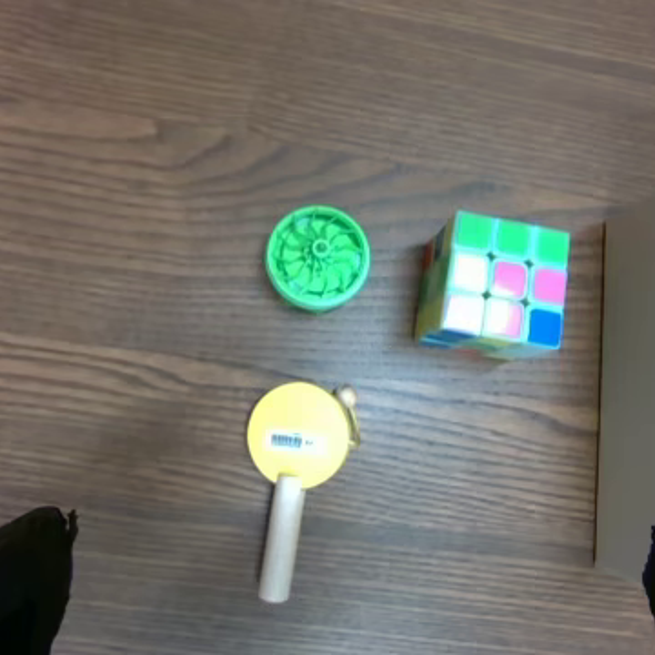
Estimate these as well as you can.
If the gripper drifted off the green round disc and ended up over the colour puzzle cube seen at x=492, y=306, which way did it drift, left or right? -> right
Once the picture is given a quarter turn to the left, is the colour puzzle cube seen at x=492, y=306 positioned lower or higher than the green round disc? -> higher
